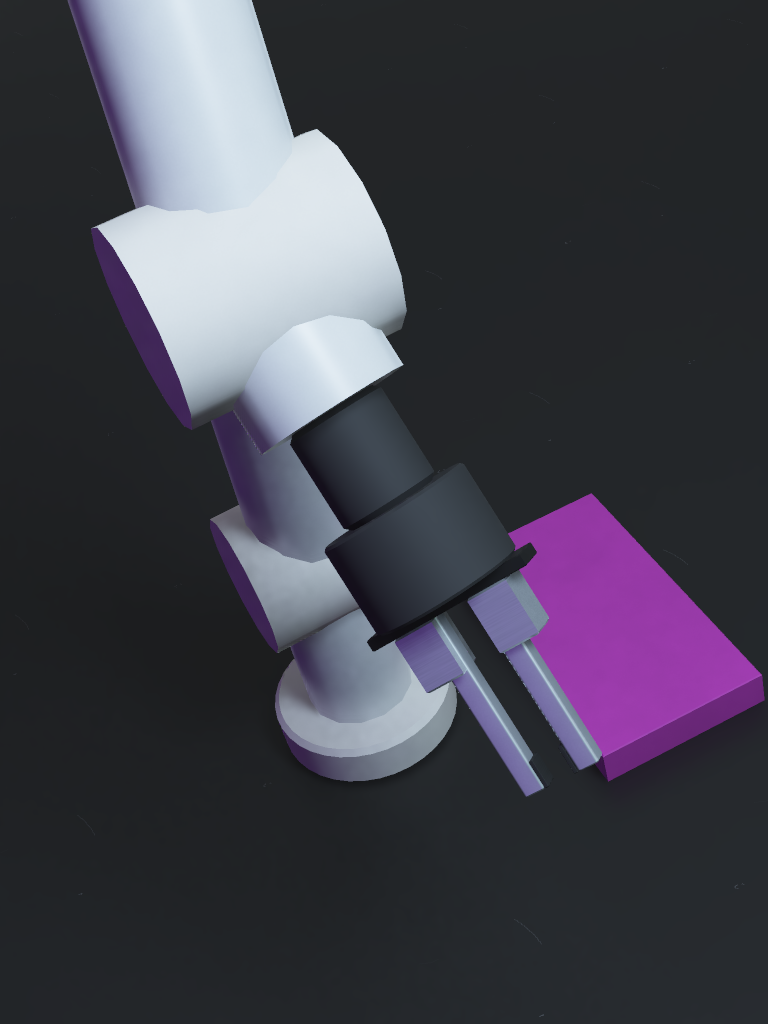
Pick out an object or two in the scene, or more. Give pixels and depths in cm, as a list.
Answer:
- box (628,639): 115.7 cm

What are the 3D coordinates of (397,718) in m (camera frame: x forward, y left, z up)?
(1.140, -0.010, -0.146)

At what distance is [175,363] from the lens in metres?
0.680

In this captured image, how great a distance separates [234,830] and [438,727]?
16.2 cm

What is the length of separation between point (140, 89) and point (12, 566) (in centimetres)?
80.1

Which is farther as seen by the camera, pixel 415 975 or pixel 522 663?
pixel 415 975

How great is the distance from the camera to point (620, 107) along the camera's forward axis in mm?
1774

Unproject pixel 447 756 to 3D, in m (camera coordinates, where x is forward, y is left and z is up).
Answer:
(1.150, -0.045, -0.174)

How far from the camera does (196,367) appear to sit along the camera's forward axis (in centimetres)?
68.4

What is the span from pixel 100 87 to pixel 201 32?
2.18 inches

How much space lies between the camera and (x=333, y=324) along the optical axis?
0.701 m

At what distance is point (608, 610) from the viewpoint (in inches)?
46.53

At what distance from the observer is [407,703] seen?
114.8 cm

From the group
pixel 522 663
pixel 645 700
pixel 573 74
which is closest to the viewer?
pixel 522 663

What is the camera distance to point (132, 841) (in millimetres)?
1157

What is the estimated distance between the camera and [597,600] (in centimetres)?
119.2

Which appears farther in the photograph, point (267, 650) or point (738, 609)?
point (267, 650)

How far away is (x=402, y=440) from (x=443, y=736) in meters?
0.479
